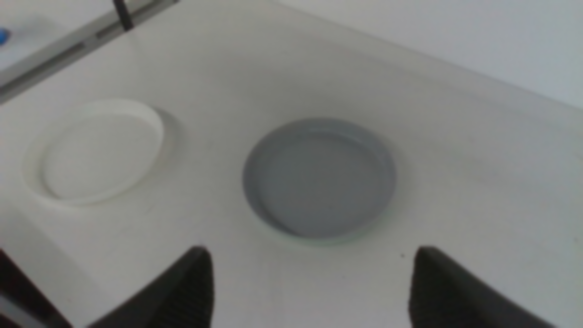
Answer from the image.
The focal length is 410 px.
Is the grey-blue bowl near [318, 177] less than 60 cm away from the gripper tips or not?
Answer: yes
